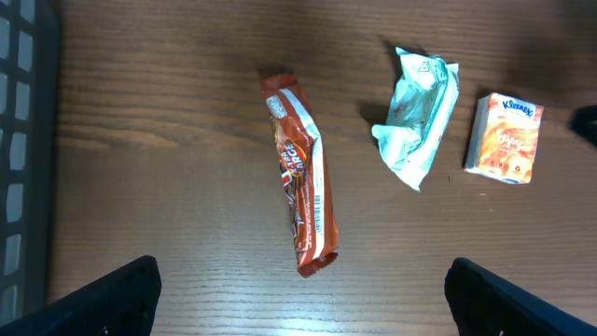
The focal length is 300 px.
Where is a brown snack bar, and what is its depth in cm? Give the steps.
Pixel: (297, 136)
Opposite edges: (284, 74), (322, 267)
Size in pixels = sqrt((322 - 284)^2 + (267 - 74)^2) = 197 px
Actual size ≈ 16.7 cm
Distance from the camera = focal length * actual size / size in pixels = 300 * 16.7 / 197 = 25.4 cm
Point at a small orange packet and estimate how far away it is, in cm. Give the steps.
Pixel: (505, 136)
Opposite edges: (496, 178), (512, 98)
Size in pixels = sqrt((512 - 496)^2 + (178 - 98)^2) = 82 px
Actual size ≈ 7.5 cm
Distance from the camera = focal length * actual size / size in pixels = 300 * 7.5 / 82 = 27.4 cm
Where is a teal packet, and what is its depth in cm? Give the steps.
Pixel: (425, 92)
Opposite edges: (396, 173), (431, 56)
Size in pixels = sqrt((431 - 396)^2 + (173 - 56)^2) = 122 px
Actual size ≈ 10.3 cm
Distance from the camera = focal length * actual size / size in pixels = 300 * 10.3 / 122 = 25.3 cm
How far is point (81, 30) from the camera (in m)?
0.27
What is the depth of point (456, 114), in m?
0.30
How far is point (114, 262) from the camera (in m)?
0.27
